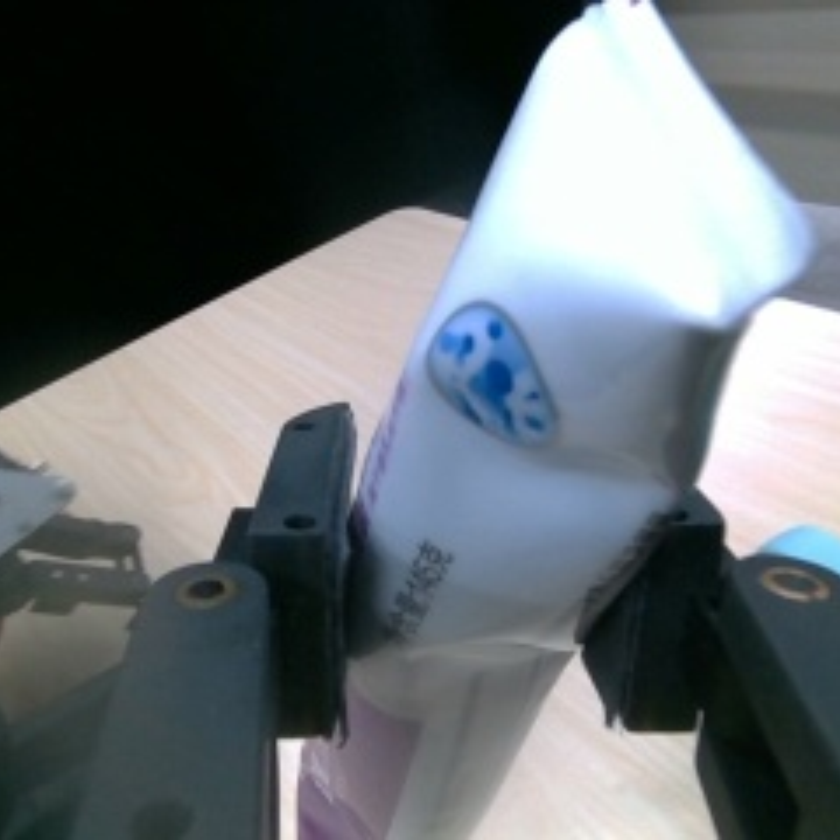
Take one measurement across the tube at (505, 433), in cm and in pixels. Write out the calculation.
Actual size ≈ 2.8 cm
Opposite edges: (397, 385), (672, 507)
Size in the image = √((672 - 397)² + (507 - 385)²) = 301 px
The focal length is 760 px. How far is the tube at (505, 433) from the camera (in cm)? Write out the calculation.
Distance = focal length × actual size / size in the image = 760 × 2.8 / 301 = 7.1 cm
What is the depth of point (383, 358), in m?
0.53
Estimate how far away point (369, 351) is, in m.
0.54
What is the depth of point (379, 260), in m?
0.66
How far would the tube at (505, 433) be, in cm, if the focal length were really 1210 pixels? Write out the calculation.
Distance = focal length × actual size / size in the image = 1210 × 2.8 / 301 = 11.3 cm
